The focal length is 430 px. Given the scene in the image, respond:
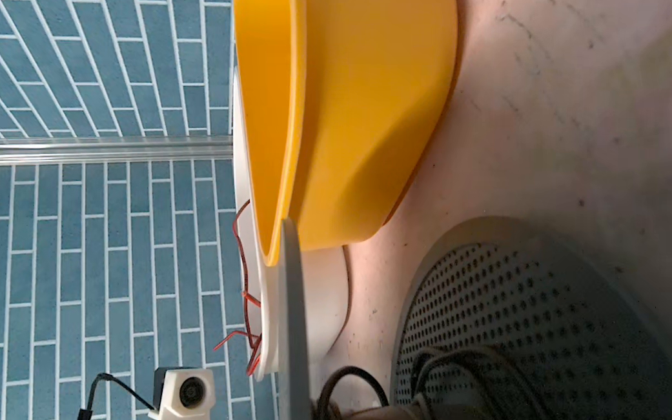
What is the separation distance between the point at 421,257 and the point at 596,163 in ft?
0.31

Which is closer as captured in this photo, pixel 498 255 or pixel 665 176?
pixel 665 176

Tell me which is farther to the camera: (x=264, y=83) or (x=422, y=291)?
(x=264, y=83)

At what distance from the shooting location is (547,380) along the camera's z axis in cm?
12.1

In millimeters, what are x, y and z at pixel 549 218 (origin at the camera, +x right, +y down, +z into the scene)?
(60, 4, 131)

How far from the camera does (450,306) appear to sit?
0.553 ft

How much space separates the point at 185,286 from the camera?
78.4 centimetres

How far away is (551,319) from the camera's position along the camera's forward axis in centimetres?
12.1

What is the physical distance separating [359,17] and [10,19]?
24.51 inches

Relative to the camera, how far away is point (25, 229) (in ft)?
2.46

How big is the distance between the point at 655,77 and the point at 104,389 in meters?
0.81

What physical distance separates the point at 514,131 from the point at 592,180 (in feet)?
0.11

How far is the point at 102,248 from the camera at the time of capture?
771 mm

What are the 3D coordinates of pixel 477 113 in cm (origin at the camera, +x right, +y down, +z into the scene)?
(4.8, -3.0, 16.4)

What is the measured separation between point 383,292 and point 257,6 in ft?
0.78

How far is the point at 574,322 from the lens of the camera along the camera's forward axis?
0.374ft

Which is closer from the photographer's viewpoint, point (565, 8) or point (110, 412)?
point (565, 8)

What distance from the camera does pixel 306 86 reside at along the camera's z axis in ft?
0.49

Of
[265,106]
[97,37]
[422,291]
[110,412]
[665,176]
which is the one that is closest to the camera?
[665,176]

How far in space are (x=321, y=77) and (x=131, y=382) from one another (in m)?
0.73

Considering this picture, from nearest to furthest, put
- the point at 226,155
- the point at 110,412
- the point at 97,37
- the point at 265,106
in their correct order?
1. the point at 265,106
2. the point at 97,37
3. the point at 110,412
4. the point at 226,155

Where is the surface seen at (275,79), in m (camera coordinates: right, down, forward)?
(-0.046, -0.087, 0.341)

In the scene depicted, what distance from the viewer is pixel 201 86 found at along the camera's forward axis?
0.75 meters
